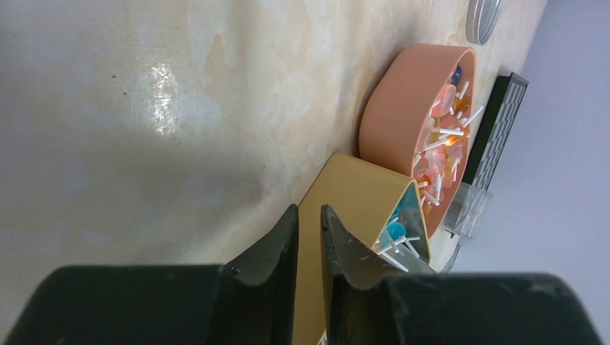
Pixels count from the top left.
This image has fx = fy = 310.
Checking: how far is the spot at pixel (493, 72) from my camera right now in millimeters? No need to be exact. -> It's about 491 mm away.
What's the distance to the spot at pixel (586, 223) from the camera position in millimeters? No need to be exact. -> Approximately 751 mm.
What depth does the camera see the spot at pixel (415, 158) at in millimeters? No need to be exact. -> It's about 192 mm away.
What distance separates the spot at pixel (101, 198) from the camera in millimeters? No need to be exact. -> Roughly 96 mm from the viewpoint.
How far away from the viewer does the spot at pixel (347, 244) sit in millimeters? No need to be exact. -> It's about 96 mm away.
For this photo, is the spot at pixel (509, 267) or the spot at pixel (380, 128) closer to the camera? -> The spot at pixel (380, 128).
